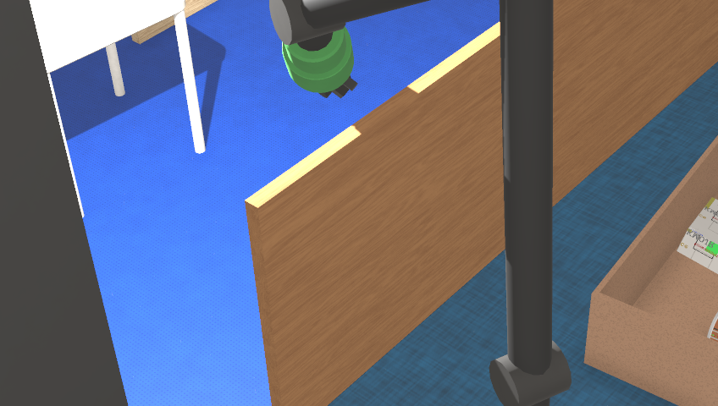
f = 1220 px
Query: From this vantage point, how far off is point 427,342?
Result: Around 1.57 metres.
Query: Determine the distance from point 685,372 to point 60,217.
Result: Around 1.04 metres.
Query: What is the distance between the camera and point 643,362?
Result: Around 1.47 metres.
